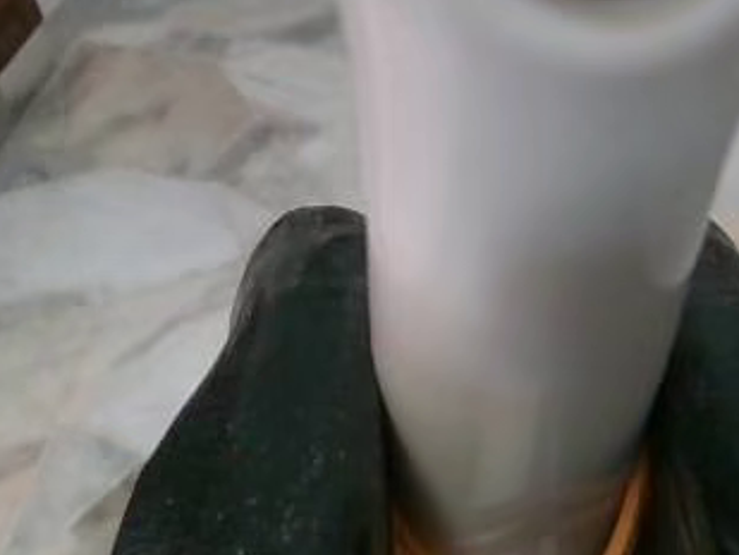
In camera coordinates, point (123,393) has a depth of 1089 millimetres.
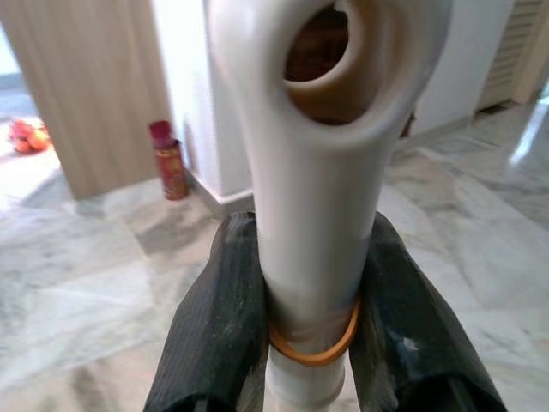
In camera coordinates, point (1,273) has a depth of 1068 millimetres.
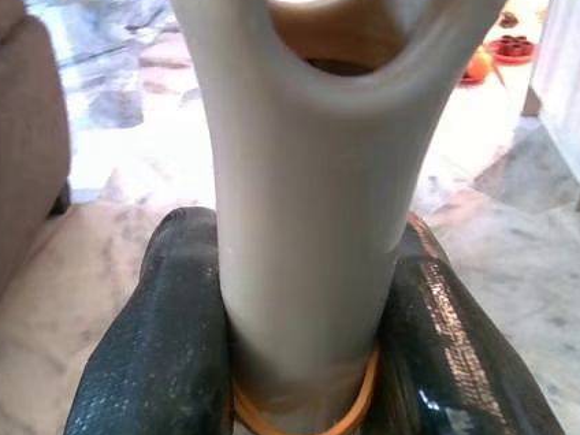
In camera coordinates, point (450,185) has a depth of 1253 millimetres.
